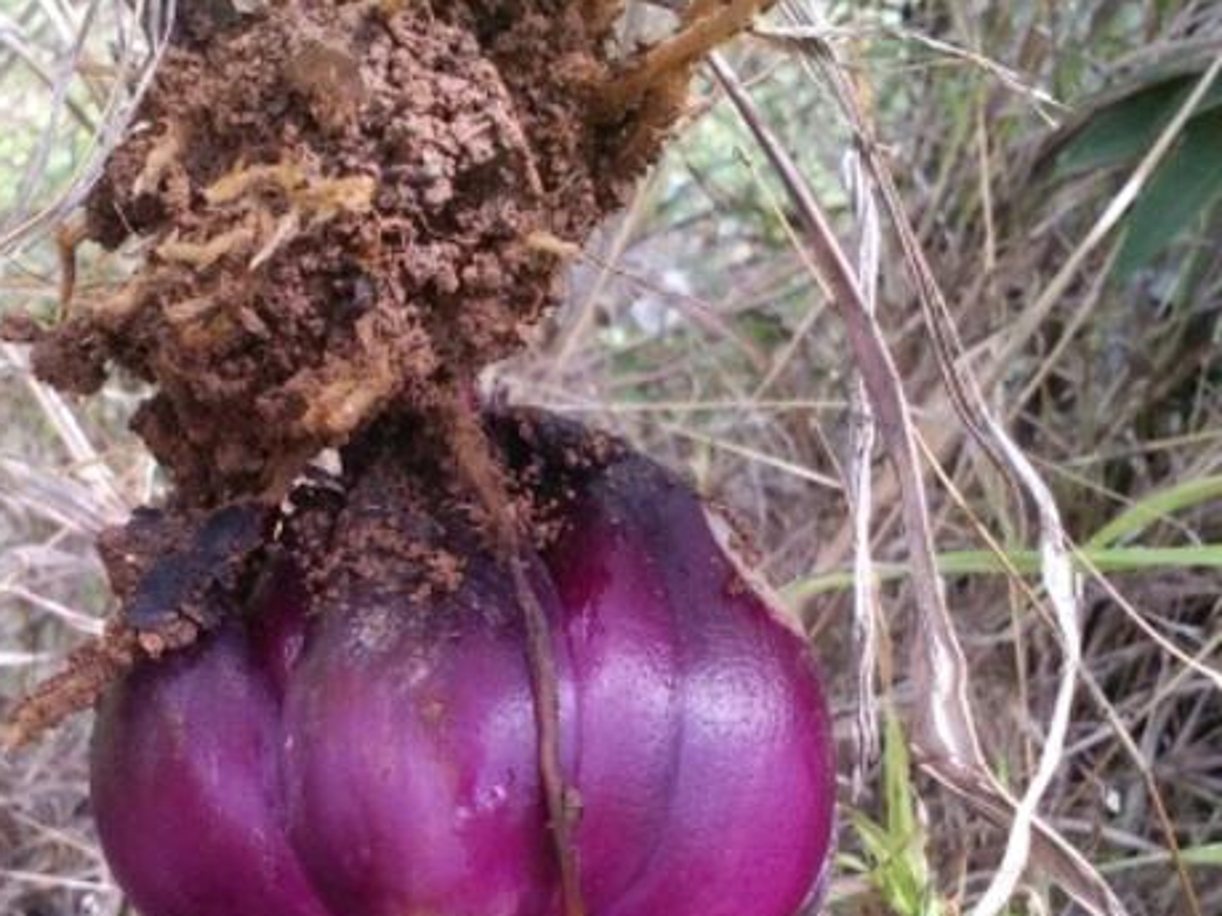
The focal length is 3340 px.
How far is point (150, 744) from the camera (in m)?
0.370
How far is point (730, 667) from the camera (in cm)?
36.4
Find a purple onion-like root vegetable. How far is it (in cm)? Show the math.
Pixel: (437, 744)
Edges: (102, 834), (821, 690)
Apparent span = sqrt((821 - 102)^2 + (834 - 690)^2) = 733 px
Real span: about 7.9 cm
Distance = focal length * real span / apparent span = 3340 * 7.9 / 733 = 36.0 cm
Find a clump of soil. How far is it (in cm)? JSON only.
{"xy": [382, 206], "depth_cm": 35.1}
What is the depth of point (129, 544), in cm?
38.1
